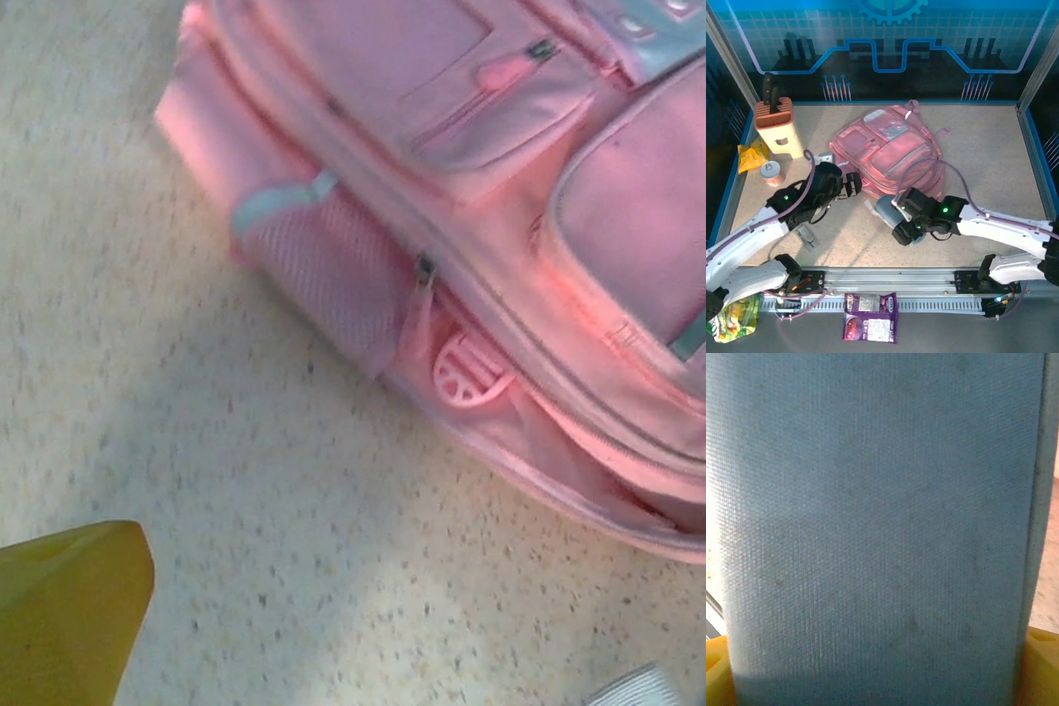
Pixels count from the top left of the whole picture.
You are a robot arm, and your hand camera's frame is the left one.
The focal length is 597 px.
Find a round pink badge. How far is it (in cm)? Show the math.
Location: (474, 373)
Opposite edges: (439, 351), (490, 400)
Size in pixels = √((490 - 439)² + (400 - 351)²) = 71 px
True size ≈ 3.2 cm
Depth = focal length · true size / size in pixels = 597 · 3.2 / 71 = 26.9 cm
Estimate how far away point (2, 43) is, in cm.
30.2
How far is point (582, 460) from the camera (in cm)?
27.3
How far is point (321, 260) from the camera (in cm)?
26.2
